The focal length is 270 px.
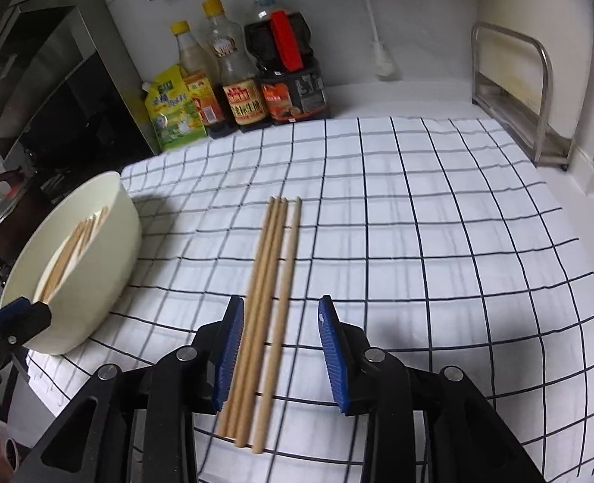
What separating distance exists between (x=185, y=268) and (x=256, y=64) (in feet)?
1.098

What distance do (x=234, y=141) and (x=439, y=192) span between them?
0.300 metres

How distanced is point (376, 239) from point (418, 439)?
165mm

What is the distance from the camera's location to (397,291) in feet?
0.622

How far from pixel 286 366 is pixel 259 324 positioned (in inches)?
1.56

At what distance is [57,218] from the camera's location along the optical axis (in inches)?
12.85

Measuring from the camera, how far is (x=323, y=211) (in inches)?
10.42

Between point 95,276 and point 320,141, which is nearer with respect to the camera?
point 95,276

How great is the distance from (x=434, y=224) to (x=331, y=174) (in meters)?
0.132

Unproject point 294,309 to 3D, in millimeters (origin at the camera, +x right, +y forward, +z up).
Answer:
(-2, 199, -52)

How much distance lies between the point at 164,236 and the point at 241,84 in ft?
0.887

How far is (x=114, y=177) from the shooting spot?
0.303m

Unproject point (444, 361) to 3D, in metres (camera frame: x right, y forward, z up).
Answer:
(0.100, 0.145, -0.079)

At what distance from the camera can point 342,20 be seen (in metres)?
0.325

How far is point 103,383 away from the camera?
0.177 feet

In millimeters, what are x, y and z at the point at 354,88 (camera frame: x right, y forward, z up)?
(108, 412, 274)

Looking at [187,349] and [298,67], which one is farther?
[298,67]

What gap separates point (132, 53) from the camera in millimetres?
384

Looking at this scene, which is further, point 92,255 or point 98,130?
point 98,130

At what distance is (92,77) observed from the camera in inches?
13.51

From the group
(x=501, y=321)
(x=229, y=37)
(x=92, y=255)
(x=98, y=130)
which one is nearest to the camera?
(x=501, y=321)

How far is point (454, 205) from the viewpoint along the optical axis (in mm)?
227

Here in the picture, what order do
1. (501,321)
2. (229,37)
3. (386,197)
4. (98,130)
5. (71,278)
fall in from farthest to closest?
(98,130) → (229,37) → (386,197) → (71,278) → (501,321)
